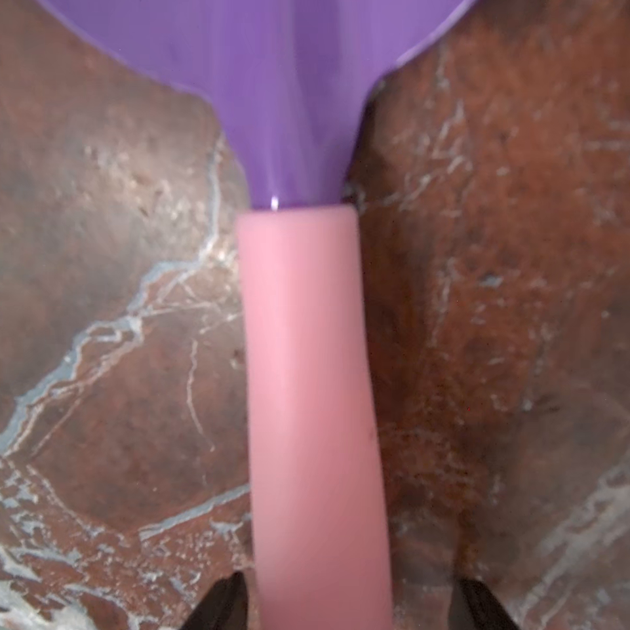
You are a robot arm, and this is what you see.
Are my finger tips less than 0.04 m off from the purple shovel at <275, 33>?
Nope.
